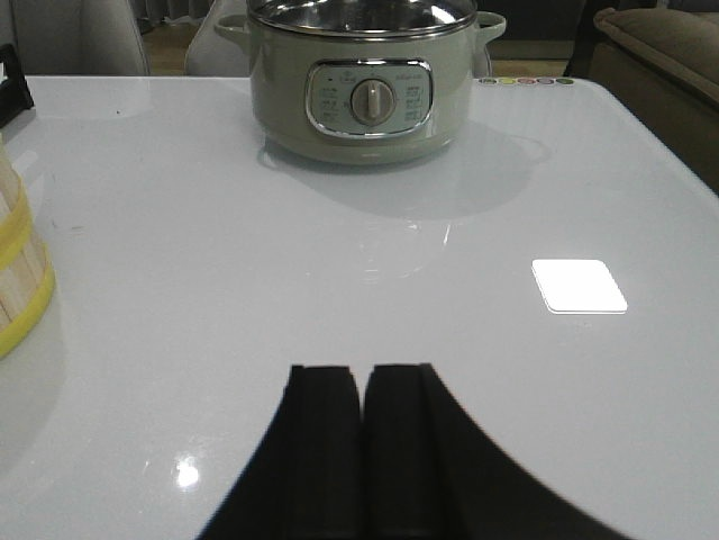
Compute the depth of the spot at (x=237, y=493) in camera coordinates. Use inches. Reply in plain English.
=> Looks like 2.9 inches.
Tell me if the spot at (x=192, y=240) is nearer to the camera than 8 inches.
=> No.
Distance of the spot at (x=316, y=50) from the lens? Use inches. Reply in plain English.
=> Depth: 19.7 inches.
What is the depth value of the spot at (x=99, y=358)? Use inches. Reply in plain English.
=> About 14.6 inches.
Find the depth of the spot at (x=120, y=86). Use inches. Reply in plain English.
=> Around 30.3 inches.
The spot at (x=547, y=399) nearer to the lens than the spot at (x=428, y=125)?
=> Yes.
distance from the spot at (x=120, y=86) to the spot at (x=192, y=240)? Use inches. Reply in plain English.
=> 15.9 inches
Please compute the straight-line distance between the spot at (x=99, y=358) and the spot at (x=316, y=50). Use inches. Reply in plain English.
=> Best guess: 12.4 inches.
